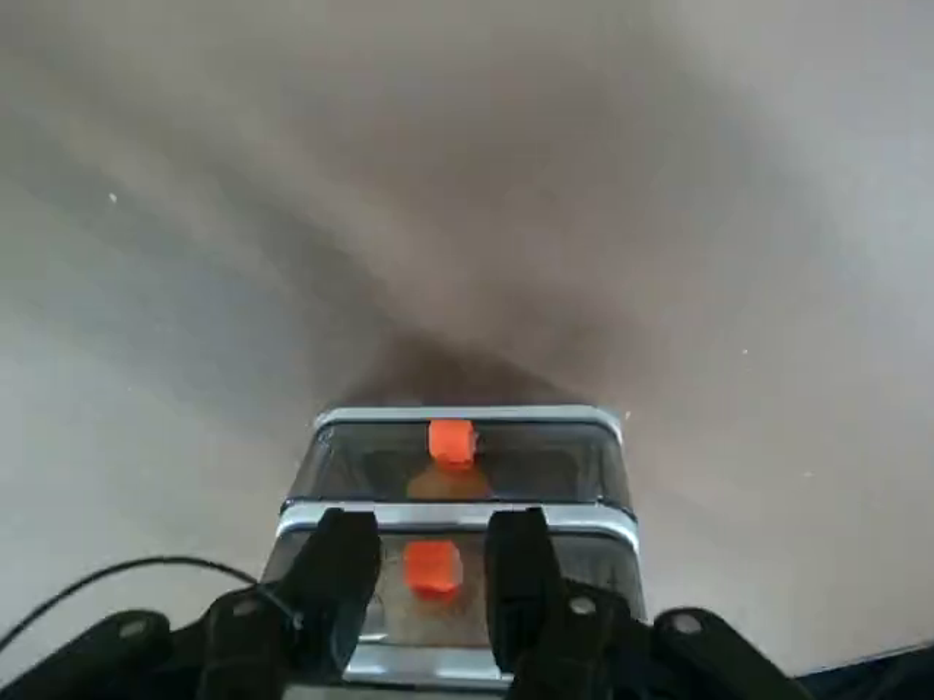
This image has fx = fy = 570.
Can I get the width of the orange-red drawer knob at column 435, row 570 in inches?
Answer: 0.7
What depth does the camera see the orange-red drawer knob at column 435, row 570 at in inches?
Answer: 6.6
